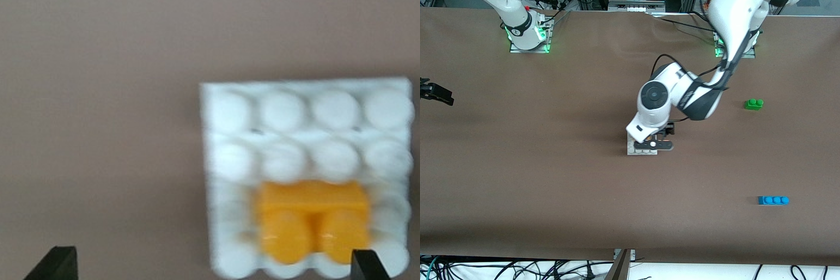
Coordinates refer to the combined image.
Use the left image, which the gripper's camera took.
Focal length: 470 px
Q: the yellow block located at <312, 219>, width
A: 0.042 meters
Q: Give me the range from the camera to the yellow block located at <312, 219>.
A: The yellow block located at <312, 219> sits about 0.261 meters away.
